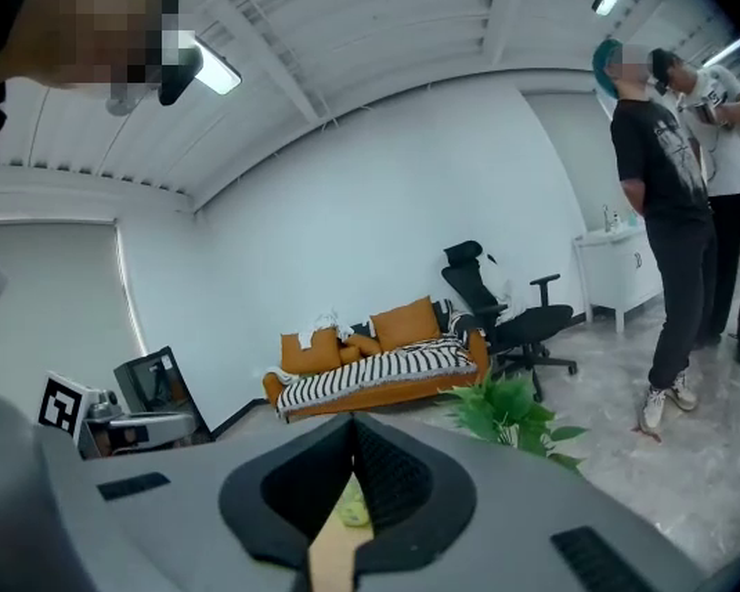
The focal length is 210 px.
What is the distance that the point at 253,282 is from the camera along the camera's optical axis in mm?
2144

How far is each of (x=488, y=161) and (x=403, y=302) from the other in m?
1.55

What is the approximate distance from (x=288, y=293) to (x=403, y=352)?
1.31 m

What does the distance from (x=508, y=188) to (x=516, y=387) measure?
2.02 m

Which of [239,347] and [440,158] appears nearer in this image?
[440,158]

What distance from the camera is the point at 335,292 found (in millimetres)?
1998

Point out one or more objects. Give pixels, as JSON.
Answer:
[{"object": "jar", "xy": [353, 512]}]

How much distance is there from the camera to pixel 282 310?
211.8 centimetres

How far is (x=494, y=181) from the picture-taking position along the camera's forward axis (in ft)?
5.42

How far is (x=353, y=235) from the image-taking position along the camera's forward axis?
191.2cm

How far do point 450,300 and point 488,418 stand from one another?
1.61 meters

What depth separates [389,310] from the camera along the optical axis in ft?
6.32

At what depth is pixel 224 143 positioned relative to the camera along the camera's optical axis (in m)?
1.63

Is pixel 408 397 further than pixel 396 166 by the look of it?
No

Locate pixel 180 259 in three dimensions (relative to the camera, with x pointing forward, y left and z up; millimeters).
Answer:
(1851, 2159, 458)

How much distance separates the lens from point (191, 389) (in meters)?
1.56

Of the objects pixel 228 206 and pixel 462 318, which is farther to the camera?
pixel 228 206

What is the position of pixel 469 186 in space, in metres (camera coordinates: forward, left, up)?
(1.696, -0.898, 0.983)
